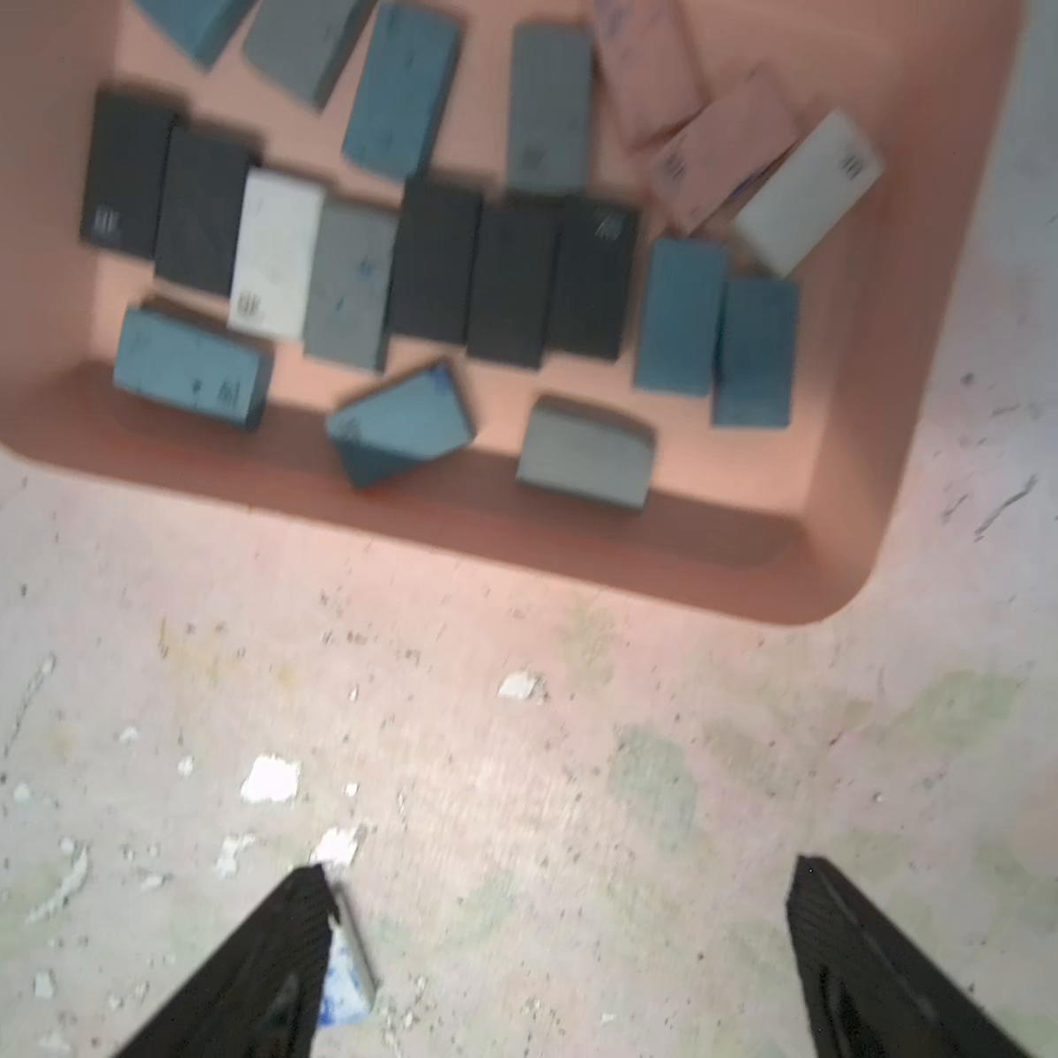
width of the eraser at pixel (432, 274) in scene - 26 millimeters
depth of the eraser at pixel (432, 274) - 193 millimeters
